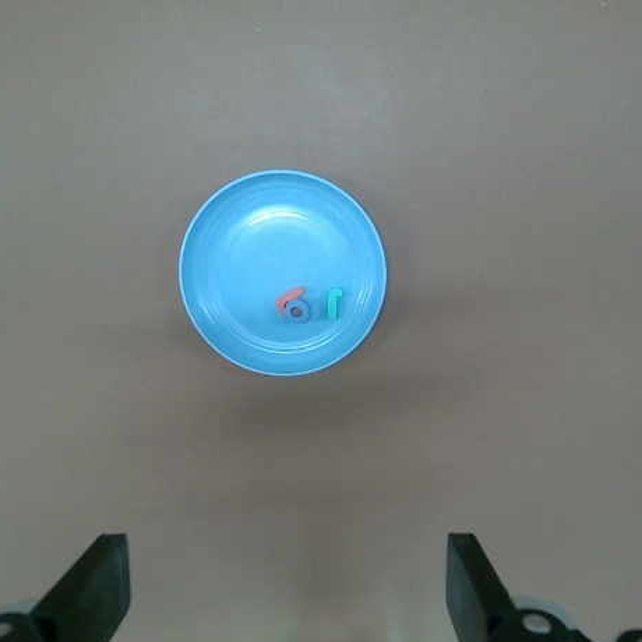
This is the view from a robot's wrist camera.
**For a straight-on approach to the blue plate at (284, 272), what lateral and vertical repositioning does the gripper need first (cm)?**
left by 2.9 cm, then up by 9.6 cm

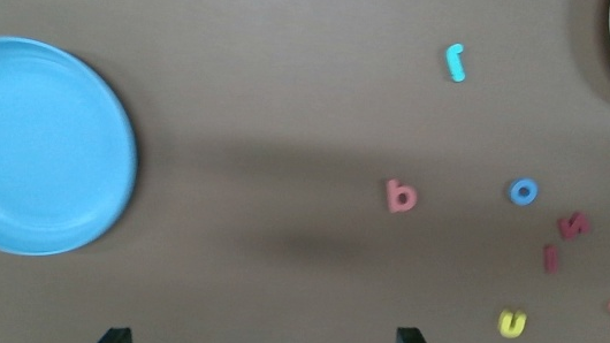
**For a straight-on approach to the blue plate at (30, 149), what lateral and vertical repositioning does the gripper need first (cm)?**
left by 23.4 cm, then up by 5.8 cm

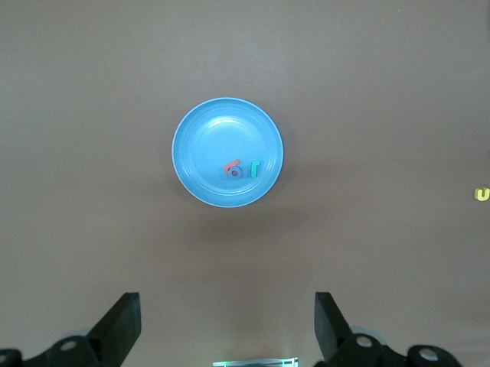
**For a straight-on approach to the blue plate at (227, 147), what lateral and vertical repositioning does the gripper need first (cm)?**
left by 2.7 cm, then up by 10.1 cm

